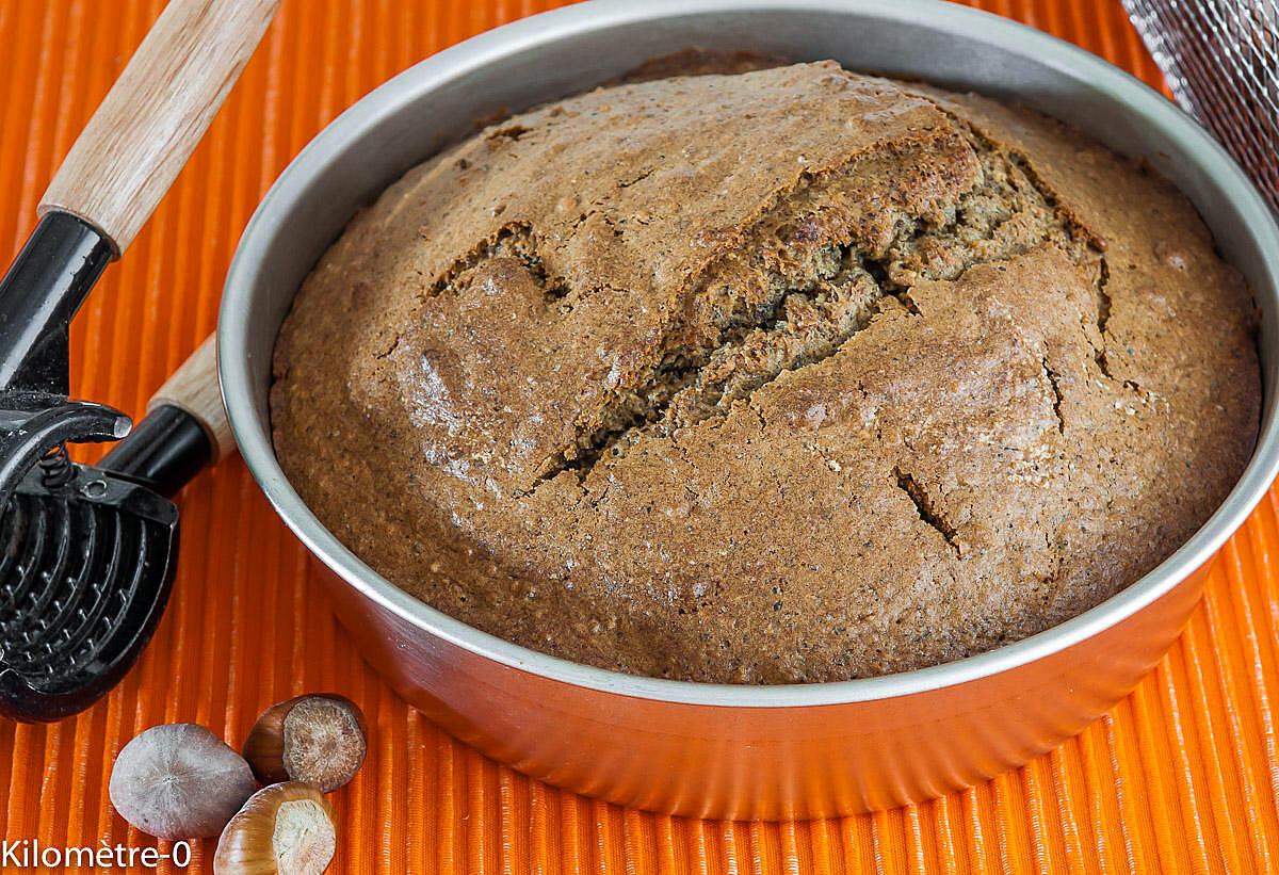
Camera-to-cracked crust at (770, 377) range? Answer: By my estimate, the cracked crust at (770, 377) is 34.3 centimetres from the camera.
Please work out how wide the hazelnut at (179, 781) is. Answer: The physical width of the hazelnut at (179, 781) comes out to 2.4 centimetres.
Before I go further, how long is the cracked crust at (770, 377)? Answer: Physically, the cracked crust at (770, 377) is about 16.3 centimetres in length.
